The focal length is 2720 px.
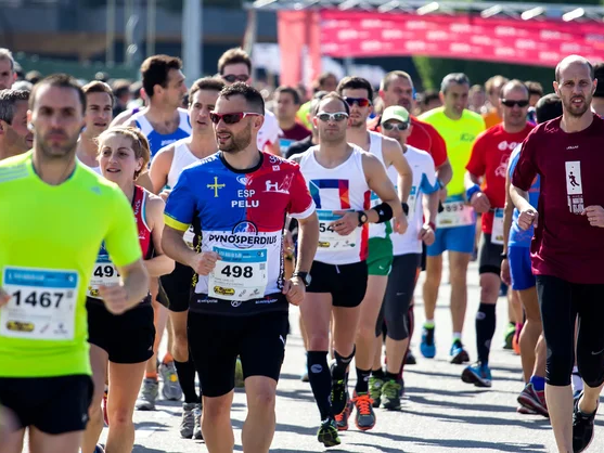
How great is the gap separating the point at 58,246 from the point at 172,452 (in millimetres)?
6290

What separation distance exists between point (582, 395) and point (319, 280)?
1.80m

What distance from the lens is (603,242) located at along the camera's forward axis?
1505 centimetres

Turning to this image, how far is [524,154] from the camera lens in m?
15.6

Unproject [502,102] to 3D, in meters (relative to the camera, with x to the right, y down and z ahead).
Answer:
(1.62, -1.00, 22.00)

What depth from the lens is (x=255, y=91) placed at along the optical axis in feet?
44.7

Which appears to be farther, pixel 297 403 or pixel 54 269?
pixel 297 403

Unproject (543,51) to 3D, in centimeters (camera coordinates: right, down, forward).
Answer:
(470, -340, 5293)

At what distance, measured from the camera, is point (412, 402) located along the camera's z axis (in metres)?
20.1

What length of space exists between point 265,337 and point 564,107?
9.31 feet

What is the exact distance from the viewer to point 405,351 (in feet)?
64.6

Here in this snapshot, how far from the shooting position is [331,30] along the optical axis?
55.0m

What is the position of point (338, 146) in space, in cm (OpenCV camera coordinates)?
(23, -50, 1708)

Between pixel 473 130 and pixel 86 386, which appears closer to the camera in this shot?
pixel 86 386

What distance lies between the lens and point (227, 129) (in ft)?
43.9

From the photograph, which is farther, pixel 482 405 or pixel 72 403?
pixel 482 405

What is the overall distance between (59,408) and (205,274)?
10.8 feet

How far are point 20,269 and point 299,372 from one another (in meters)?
13.0

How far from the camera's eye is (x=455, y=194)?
24.8 m

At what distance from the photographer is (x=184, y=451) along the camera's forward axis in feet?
52.5

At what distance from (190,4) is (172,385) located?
4817cm

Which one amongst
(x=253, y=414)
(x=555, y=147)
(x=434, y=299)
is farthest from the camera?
(x=434, y=299)

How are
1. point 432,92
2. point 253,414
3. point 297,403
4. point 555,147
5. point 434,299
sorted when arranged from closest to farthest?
point 253,414, point 555,147, point 297,403, point 434,299, point 432,92
